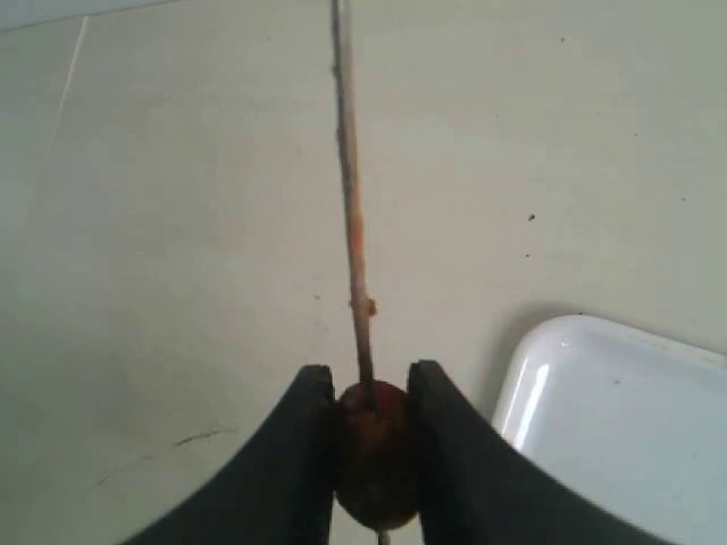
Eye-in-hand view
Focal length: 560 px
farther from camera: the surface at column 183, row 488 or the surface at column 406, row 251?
the surface at column 183, row 488
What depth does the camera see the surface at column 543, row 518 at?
6.4 cm
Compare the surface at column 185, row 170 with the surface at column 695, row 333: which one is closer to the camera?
the surface at column 695, row 333
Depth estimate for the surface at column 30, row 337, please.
58.0 cm
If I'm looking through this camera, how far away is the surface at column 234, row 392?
38.8 cm
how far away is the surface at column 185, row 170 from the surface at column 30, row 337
27.0 cm
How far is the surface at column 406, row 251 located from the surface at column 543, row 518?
26.3 cm
